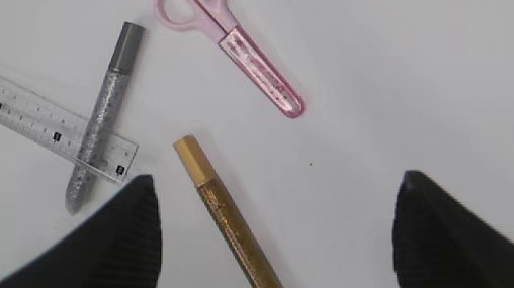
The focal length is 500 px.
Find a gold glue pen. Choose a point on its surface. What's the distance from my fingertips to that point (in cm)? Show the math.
Where the fingertips would meet: pixel (273, 186), depth ≈ 12.1 cm
Gold glue pen: pixel (237, 227), depth ≈ 30.7 cm
Forward = object depth − fingertip depth = 30.7 − 12.1 = 18.6 cm
Right of the fingertips ≈ -2.4 cm
Down from the fingertips ≈ 6.4 cm
Distance = √(forward² + right² + down²) = √(18.6² + (-2.4)² + 6.4²) = 19.8 cm
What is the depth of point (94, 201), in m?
0.332
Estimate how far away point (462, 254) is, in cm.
8.4
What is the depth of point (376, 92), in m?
0.307
